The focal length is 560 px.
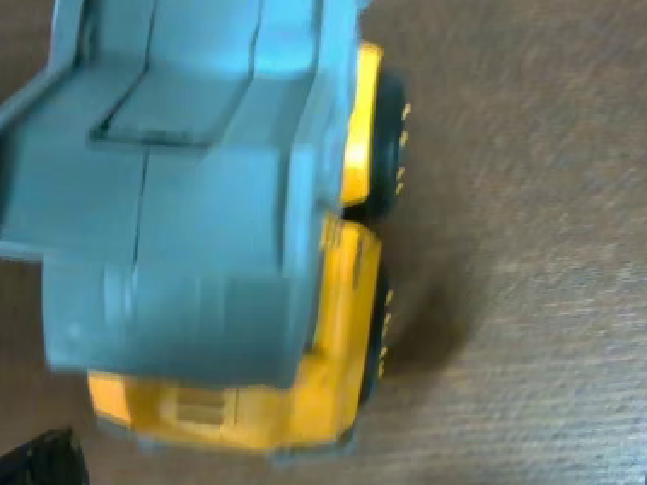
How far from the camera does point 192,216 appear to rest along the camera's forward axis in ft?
0.232

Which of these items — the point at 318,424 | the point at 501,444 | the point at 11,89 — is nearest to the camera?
the point at 318,424

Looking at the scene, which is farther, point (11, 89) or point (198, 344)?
point (11, 89)

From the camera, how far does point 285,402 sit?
99mm

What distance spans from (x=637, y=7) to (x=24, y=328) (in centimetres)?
18.5

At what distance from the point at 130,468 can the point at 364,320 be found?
0.083 metres

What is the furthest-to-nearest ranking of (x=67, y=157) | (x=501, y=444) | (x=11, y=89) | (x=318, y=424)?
1. (x=11, y=89)
2. (x=501, y=444)
3. (x=318, y=424)
4. (x=67, y=157)

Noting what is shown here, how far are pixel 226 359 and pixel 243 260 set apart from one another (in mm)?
17

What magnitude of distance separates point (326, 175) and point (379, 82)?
4.7cm

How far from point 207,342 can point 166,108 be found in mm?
33

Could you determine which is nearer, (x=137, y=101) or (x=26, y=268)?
(x=137, y=101)

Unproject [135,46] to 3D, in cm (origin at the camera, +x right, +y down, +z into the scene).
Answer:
(-2.9, -3.0, 8.8)

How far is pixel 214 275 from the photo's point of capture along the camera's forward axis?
0.230 ft

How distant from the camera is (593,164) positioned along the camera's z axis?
0.461 ft

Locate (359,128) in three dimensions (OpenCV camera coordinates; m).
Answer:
(0.007, -0.022, 0.108)

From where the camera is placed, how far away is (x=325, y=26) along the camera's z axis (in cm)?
8.3

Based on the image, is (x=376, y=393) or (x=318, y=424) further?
(x=376, y=393)

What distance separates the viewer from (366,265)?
4.19 inches

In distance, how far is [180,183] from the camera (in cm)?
7.1

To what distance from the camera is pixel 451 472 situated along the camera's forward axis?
0.447 ft

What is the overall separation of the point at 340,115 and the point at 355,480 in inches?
3.79

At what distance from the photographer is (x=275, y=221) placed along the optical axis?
0.228ft

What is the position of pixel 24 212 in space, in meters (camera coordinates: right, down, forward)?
(-0.038, -0.004, 0.072)
